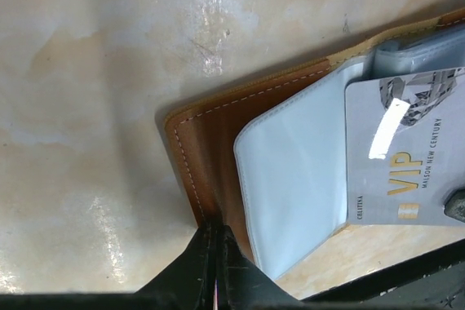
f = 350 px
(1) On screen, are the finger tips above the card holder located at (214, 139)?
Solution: No.
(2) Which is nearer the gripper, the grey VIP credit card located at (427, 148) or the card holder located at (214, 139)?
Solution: Looking at the card holder located at (214, 139) and the grey VIP credit card located at (427, 148), the one closer to the robot's fingers is the card holder.
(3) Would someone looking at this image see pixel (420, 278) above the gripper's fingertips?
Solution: No.
